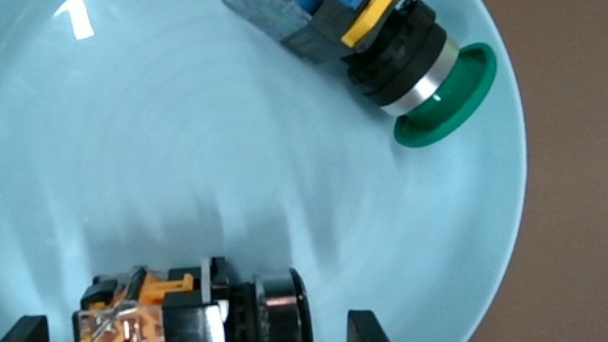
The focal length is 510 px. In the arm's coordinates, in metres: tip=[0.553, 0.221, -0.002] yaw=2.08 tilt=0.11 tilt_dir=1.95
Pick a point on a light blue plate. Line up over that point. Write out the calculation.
Light blue plate: pixel (111, 125)
Going straight down, the gripper lands at: (201, 324)
Error right in the picture ≈ -0.026 m
Error up in the picture ≈ 0.065 m
Picture right, in the arm's axes = (cos(yaw), sin(yaw)) = (cos(2.08), sin(2.08)) = (-0.487, 0.873)
Picture up, in the arm's axes = (-sin(yaw), cos(yaw)) = (-0.873, -0.487)
Move = error right × picture right + error up × picture up = -0.026 × (-0.487, 0.873) + 0.065 × (-0.873, -0.487) = (-0.044, -0.054) m
New position = tip + move = (0.553, 0.221) + (-0.044, -0.054) = (0.509, 0.167) m
Distance to move = √((-0.044)² + (-0.054)²) = 0.070 m
Already lined up (within 0.02 m)? 0.070 ≥ 0.02, so no
